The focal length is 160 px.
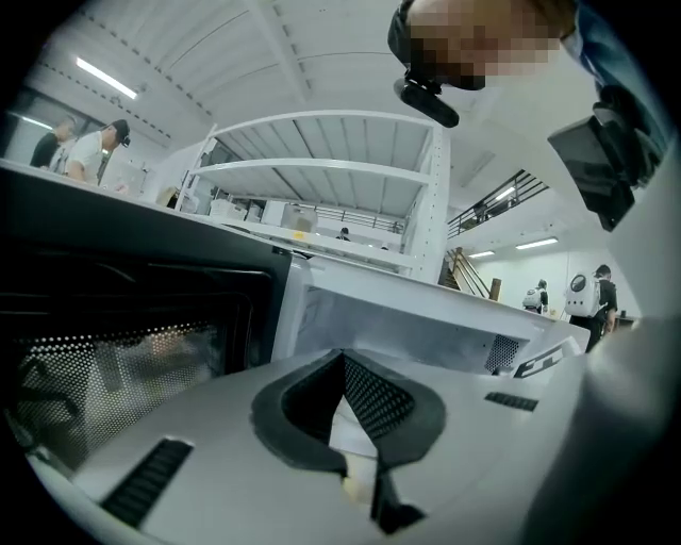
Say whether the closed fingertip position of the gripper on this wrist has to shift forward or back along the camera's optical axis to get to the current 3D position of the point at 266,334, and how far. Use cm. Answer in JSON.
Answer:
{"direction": "forward", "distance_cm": 2.1}

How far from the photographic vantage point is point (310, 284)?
0.15 meters

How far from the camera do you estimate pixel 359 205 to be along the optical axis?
4.068 feet

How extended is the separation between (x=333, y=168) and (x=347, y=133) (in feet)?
1.60

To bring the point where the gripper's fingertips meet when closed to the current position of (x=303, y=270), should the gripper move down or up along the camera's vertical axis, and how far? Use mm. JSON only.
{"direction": "up", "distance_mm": 54}

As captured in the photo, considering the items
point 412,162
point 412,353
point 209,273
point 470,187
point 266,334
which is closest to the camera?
point 209,273

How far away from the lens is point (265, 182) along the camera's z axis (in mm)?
1098

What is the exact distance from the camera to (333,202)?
1297 mm

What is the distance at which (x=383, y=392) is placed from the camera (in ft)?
0.22

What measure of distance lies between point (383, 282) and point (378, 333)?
0.31 m

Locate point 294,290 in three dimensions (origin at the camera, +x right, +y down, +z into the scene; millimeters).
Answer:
(-45, 17, 150)

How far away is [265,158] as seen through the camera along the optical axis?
1.39m

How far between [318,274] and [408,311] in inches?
3.56

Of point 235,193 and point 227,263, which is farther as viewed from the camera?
point 235,193

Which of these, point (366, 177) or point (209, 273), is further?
point (366, 177)

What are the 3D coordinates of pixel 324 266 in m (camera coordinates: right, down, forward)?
(-0.017, -0.005, 0.151)

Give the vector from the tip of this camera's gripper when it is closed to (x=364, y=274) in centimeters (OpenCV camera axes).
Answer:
(1.3, -5.1, 3.5)

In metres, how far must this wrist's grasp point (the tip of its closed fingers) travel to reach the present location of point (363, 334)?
0.33

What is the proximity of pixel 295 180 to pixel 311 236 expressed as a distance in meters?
0.59

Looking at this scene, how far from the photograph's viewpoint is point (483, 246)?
4.10 meters

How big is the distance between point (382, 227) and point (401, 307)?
5.43 meters

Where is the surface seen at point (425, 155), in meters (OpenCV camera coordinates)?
(0.533, -0.741, 0.826)

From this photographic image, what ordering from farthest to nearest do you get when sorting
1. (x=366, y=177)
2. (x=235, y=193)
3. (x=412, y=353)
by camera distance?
(x=235, y=193) > (x=366, y=177) > (x=412, y=353)

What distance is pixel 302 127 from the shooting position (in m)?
0.92

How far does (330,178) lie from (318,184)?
5.92 inches

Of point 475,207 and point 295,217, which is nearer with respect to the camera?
point 295,217

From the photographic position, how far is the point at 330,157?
125.0cm
